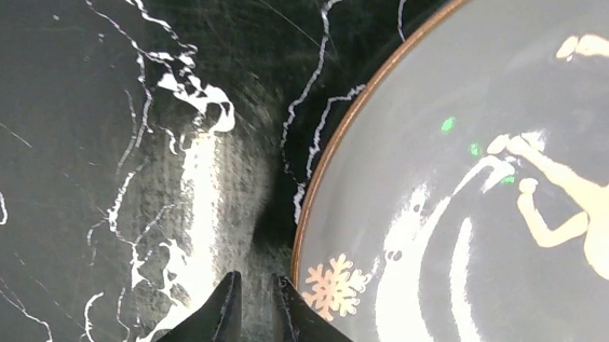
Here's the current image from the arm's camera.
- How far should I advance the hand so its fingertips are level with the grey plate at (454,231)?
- 1.6 centimetres.
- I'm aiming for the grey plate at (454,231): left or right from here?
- Right.
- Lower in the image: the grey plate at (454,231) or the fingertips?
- The fingertips.
